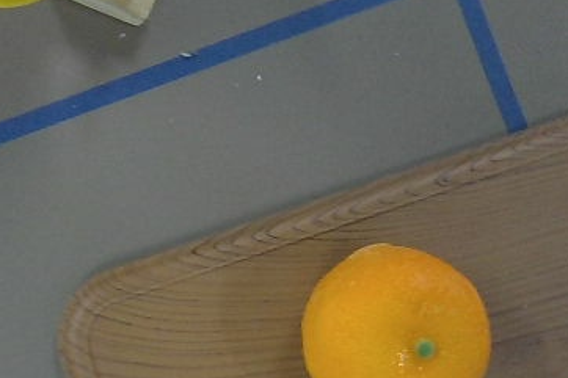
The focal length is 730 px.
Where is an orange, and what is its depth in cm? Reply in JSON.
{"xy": [393, 323], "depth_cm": 28.0}
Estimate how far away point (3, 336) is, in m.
0.338
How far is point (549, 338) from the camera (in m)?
0.334
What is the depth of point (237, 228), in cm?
33.6
